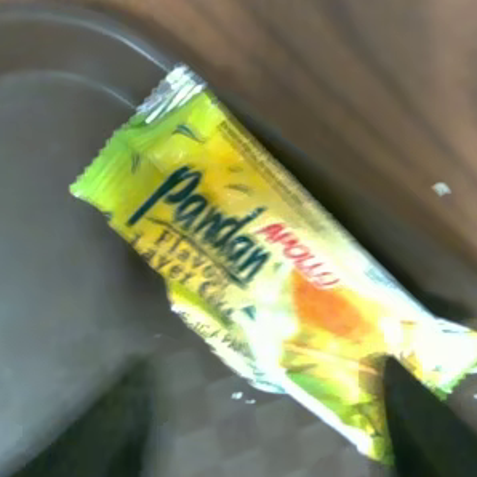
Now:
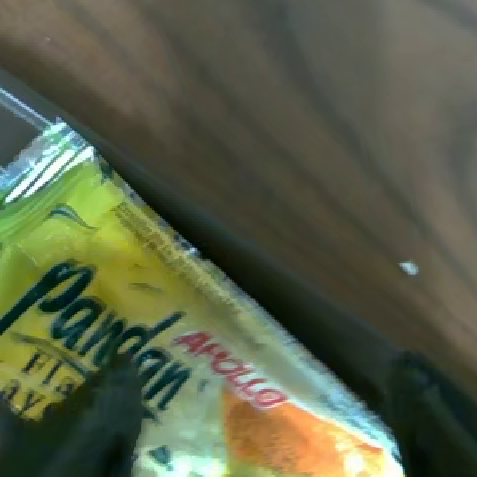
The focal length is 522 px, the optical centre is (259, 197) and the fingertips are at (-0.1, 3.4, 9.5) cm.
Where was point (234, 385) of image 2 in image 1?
[301, 268]
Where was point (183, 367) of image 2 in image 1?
[264, 250]
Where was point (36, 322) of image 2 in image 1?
[164, 209]
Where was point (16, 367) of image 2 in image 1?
[151, 239]
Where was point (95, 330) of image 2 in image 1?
[202, 218]
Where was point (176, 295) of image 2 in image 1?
[259, 193]
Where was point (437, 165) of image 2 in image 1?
[466, 104]
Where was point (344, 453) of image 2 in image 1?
[386, 326]
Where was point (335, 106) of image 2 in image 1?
[378, 56]
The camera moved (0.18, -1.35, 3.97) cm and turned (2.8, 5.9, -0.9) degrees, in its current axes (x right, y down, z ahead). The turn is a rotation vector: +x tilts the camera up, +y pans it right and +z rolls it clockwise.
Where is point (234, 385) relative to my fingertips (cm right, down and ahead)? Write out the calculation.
Same point in image 1: (301, 268)
Lens distortion: small
With the camera's turn undone = (301, 268) rotated by (-2.8, -5.9, 0.9) degrees = (246, 294)
Parallax in y = 294 − 385 = -91 px
Pixels from centre = 294 − 197 = 97 px
Depth = (focal length × move down − pixels from centre × move ahead) ÷ parallax = (522 × (-1.35) − 97 × 3.97) ÷ (-91) = (-704.7 − 385.09) ÷ (-91) = -1089.79 ÷ (-91) = 12.0 cm
Right of the camera = (x − centre x) × depth ÷ focal length = (234 − 259) × 12.0 ÷ 522 = -0.6 cm
Down from the camera = (y − centre y) × depth ÷ focal length = (385 − 197) × 12.0 ÷ 522 = 4.3 cm
Offset = (right, down, depth) − fingertips = (-0.6, 4.3, 12.0) − (-0.1, 3.4, 9.5) = (-0.5, 0.9, 2.5) cm
Between the fingers? no
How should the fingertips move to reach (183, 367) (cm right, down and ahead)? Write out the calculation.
Same point in image 1: (264, 250)
Lens distortion: small
With the camera's turn undone = (264, 250) rotated by (-2.8, -5.9, 0.9) degrees = (209, 276)
Parallax in y = 276 − 367 = -91 px
Pixels from centre = 276 − 197 = 79 px
Depth = (focal length × move down − pixels from centre × move ahead) ÷ parallax = (522 × (-1.35) − 79 × 3.97) ÷ (-91) = (-704.7 − 313.63) ÷ (-91) = -1018.33 ÷ (-91) = 11.2 cm
Right of the camera = (x − centre x) × depth ÷ focal length = (183 − 259) × 11.2 ÷ 522 = -1.6 cm
Down from the camera = (y − centre y) × depth ÷ focal length = (367 − 197) × 11.2 ÷ 522 = 3.6 cm
Offset = (right, down, depth) − fingertips = (-1.6, 3.6, 11.2) − (-0.1, 3.4, 9.5) = (-1.5, 0.2, 1.7) cm
Between the fingers? maybe
